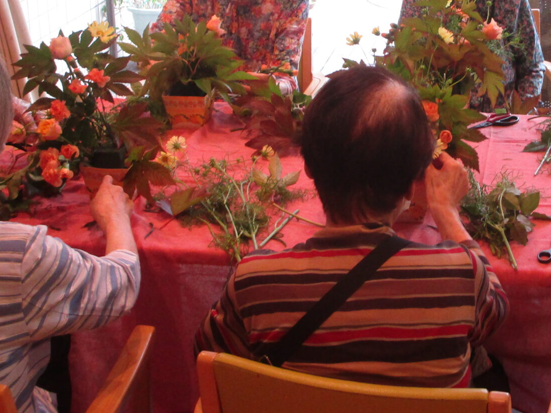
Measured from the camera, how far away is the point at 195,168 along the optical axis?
2316 millimetres

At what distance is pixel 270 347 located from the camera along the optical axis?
1553 millimetres

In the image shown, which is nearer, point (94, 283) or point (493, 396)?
point (493, 396)

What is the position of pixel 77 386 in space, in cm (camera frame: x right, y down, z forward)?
(-41, 37, 221)

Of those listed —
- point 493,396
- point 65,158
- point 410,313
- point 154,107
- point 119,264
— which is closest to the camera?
point 493,396

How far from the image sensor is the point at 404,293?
150cm

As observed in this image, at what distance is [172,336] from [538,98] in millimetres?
1634

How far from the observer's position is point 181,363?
7.02ft

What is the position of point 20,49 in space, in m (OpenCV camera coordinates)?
(-1.03, -0.64, 4.16)

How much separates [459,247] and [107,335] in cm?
88

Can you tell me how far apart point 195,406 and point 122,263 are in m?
0.39

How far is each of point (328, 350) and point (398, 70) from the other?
953 mm

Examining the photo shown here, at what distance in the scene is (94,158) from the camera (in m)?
2.18

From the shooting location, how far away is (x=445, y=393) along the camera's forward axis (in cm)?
128

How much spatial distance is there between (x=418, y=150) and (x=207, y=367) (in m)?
0.45

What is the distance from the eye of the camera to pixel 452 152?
2.09 m

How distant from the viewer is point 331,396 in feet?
4.36

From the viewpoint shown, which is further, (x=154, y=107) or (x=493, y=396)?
(x=154, y=107)

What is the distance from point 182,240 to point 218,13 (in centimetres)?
149

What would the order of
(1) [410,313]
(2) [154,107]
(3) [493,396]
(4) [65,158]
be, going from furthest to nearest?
(2) [154,107] → (4) [65,158] → (1) [410,313] → (3) [493,396]

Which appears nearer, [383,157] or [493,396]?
[493,396]

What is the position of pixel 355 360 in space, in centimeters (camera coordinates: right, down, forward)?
(12, 23, 153)

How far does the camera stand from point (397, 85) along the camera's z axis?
5.08 feet
